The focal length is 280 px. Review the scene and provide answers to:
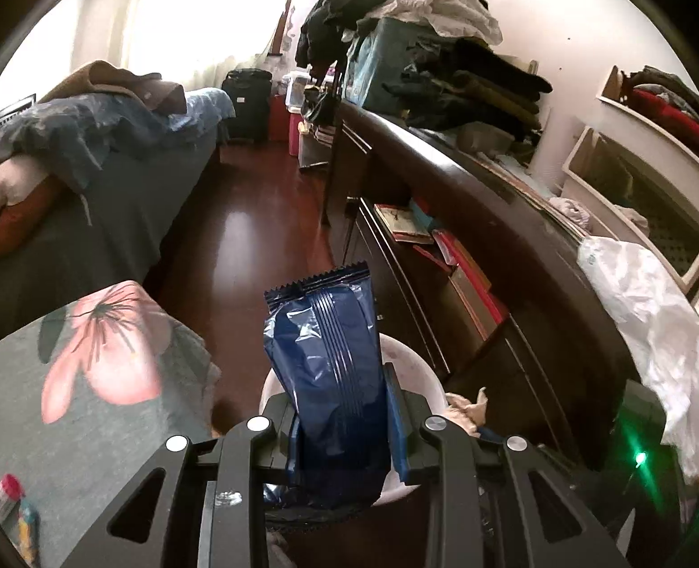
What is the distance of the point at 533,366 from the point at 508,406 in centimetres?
6.7

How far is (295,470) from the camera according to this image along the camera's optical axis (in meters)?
0.061

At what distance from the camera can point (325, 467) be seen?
7.8cm

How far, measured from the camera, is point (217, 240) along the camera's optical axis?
1146 millimetres

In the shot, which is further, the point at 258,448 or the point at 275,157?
the point at 275,157

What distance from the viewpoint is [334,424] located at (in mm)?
82

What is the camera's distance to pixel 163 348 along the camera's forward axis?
10.28 inches

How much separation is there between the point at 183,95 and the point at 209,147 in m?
0.799

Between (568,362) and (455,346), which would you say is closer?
(568,362)

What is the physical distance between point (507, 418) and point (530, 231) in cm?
22.9

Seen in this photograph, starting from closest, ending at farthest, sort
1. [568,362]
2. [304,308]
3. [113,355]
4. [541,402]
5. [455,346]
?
[304,308] → [113,355] → [568,362] → [541,402] → [455,346]

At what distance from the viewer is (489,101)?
384mm

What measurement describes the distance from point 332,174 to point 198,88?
2.094 m

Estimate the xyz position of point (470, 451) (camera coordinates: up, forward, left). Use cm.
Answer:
(-4.4, 5.8, -3.3)

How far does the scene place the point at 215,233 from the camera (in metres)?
1.179

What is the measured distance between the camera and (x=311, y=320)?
97 millimetres

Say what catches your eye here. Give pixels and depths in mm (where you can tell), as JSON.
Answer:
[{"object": "dark wooden dresser", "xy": [484, 271], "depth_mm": 335}, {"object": "bed", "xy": [103, 164]}, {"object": "dark blue snack wrapper", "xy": [330, 352], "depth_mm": 91}, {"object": "grey flowered cloth", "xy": [90, 397]}, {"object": "pink-white bin", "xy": [421, 374], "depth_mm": 331}]

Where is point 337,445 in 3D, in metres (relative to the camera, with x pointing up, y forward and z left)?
(-0.054, 0.080, 0.004)
